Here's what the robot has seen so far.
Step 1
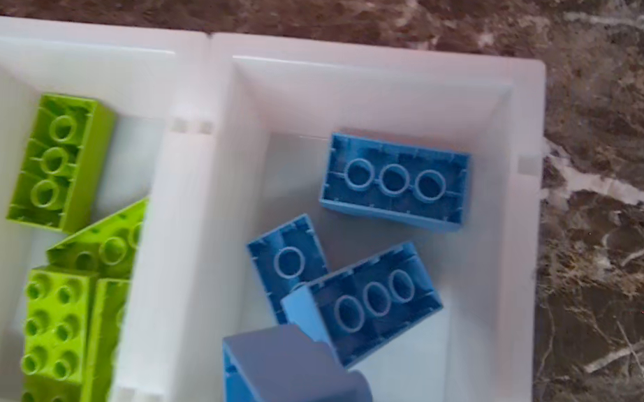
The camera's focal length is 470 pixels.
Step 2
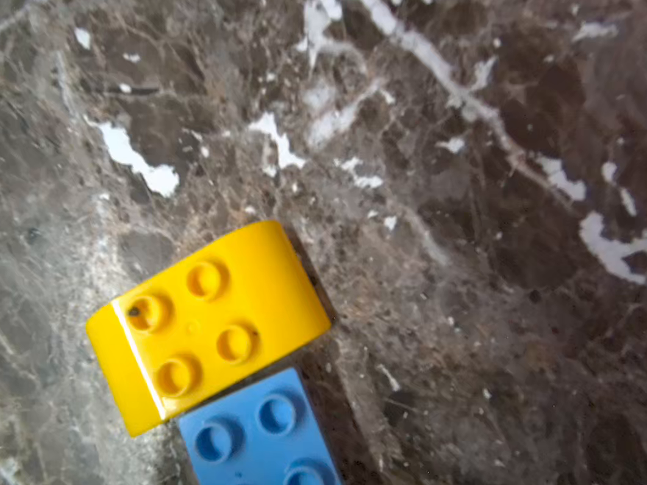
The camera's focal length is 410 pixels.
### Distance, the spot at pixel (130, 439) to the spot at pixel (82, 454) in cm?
1.6 centimetres

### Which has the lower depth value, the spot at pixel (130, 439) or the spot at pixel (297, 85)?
the spot at pixel (130, 439)

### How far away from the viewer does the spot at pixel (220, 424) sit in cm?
8.9 centimetres

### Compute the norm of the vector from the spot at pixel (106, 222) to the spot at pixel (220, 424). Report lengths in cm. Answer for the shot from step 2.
6.9 centimetres

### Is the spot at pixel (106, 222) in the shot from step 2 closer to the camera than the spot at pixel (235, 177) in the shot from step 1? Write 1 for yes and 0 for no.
1

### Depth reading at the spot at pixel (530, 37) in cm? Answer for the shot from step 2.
13.3 centimetres

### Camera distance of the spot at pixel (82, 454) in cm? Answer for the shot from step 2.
10.7 centimetres

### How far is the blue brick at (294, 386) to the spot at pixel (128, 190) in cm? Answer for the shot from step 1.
18.7 centimetres

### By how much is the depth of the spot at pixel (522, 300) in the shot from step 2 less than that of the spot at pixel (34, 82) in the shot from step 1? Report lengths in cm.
10.0 centimetres

